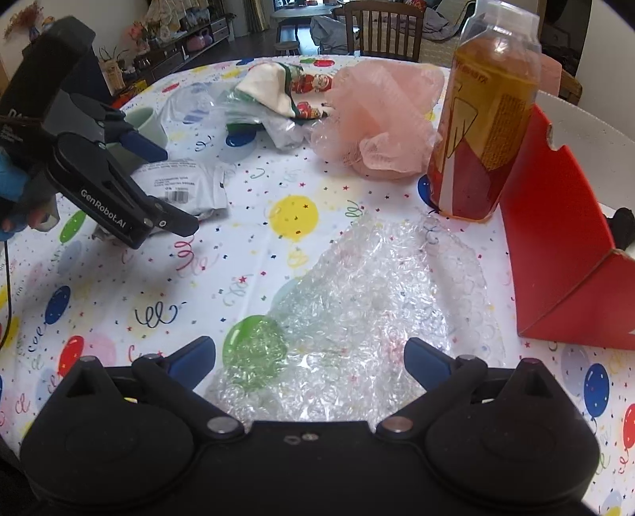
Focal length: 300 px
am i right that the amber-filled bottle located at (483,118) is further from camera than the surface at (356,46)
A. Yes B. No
B
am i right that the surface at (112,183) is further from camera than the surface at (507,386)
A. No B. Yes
B
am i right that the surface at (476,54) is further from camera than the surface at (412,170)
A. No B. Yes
A
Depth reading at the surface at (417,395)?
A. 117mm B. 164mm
B
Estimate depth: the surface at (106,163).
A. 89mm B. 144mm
B
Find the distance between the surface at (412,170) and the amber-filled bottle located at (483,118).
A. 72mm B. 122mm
A
